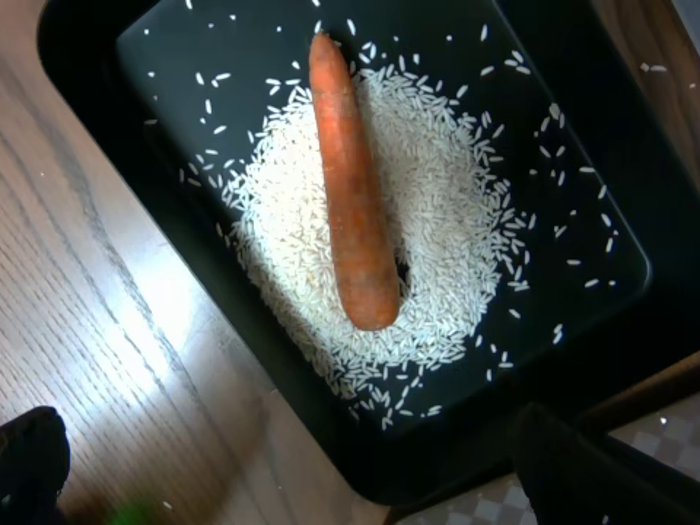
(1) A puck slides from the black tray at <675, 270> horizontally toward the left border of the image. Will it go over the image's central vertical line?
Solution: Yes
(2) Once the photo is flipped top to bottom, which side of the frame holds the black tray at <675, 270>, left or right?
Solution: Right
